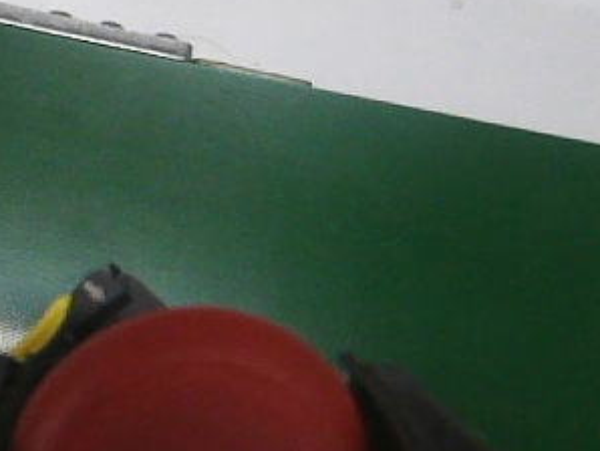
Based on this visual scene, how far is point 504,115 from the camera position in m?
0.349

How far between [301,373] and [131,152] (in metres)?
0.146

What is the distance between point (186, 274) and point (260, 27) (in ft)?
0.394

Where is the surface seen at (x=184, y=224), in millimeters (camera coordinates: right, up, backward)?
(-29, 0, -243)

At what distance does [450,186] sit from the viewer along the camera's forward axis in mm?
264

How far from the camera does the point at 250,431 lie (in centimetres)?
10.1

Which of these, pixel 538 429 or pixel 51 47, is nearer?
pixel 51 47

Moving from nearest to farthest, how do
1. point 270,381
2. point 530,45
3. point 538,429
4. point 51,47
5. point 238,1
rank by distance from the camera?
point 270,381 → point 51,47 → point 538,429 → point 238,1 → point 530,45

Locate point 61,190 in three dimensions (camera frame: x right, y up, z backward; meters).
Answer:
(-0.058, 0.009, -0.235)

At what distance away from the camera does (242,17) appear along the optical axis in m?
0.329

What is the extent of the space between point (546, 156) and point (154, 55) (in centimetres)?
10.8

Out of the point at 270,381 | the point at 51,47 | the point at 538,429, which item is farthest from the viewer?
the point at 538,429

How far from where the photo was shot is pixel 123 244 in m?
0.238

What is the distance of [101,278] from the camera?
0.153 meters

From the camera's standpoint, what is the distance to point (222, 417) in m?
0.101

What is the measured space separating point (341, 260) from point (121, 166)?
6.0 centimetres

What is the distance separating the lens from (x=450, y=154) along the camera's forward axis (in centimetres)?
26.6

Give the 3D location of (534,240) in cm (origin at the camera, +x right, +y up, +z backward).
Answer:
(6.1, -0.4, -26.8)

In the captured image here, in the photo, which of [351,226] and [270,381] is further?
[351,226]

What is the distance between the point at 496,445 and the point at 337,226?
0.067m

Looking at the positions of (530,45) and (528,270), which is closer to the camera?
(528,270)

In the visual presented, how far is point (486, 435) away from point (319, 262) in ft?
0.197

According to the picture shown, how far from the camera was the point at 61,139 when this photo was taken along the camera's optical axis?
0.237m
